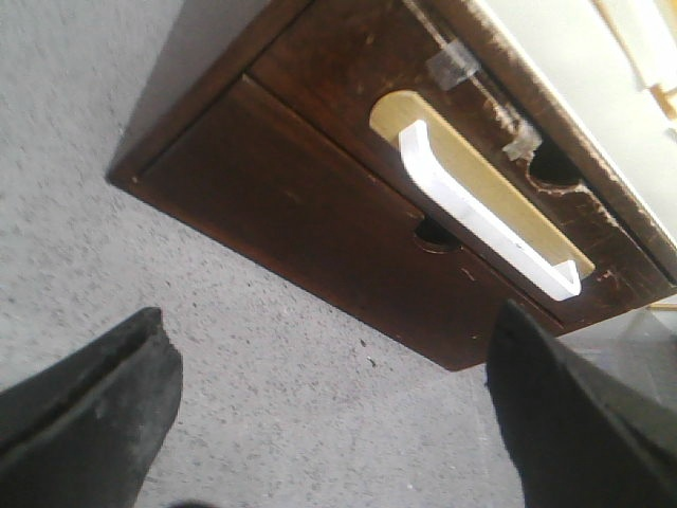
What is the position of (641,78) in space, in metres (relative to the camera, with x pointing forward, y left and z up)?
(0.245, -0.142, 0.071)

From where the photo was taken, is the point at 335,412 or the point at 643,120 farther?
the point at 335,412

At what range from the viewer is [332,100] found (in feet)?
0.828

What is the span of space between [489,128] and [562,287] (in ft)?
0.380

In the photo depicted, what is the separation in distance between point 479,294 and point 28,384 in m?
0.333

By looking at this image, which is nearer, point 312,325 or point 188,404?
point 188,404

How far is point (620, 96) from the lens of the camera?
25.3 centimetres

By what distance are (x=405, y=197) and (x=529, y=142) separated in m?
0.072

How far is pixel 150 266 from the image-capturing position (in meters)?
0.294

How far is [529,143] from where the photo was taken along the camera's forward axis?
27.0cm

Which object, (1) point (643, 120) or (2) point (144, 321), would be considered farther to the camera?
(1) point (643, 120)

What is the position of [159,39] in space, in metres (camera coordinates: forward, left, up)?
(0.390, 0.135, 0.143)

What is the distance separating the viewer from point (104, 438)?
7.8cm

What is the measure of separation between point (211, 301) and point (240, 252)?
4.4 cm

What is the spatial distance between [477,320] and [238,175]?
220mm

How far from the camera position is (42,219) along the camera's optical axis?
262 mm

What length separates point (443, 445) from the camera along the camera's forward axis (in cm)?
41.6

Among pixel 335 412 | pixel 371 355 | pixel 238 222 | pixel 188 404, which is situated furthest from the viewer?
pixel 371 355

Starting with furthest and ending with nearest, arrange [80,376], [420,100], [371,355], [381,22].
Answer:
[371,355] → [420,100] → [381,22] → [80,376]

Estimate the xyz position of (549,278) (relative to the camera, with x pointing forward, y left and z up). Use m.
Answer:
(0.308, -0.124, -0.029)

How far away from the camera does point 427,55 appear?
0.768 ft

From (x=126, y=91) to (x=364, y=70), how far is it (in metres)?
0.182

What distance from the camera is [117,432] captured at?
8.2 cm
